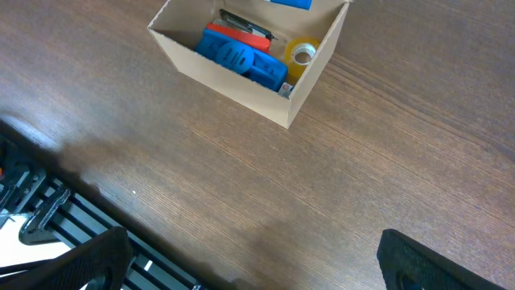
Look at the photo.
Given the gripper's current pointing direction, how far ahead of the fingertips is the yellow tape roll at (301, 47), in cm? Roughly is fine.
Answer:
33
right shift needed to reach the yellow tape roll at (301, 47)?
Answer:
yes
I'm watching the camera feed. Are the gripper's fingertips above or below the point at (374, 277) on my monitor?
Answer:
above
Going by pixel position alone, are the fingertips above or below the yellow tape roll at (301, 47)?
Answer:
below
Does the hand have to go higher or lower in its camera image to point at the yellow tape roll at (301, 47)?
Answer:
up
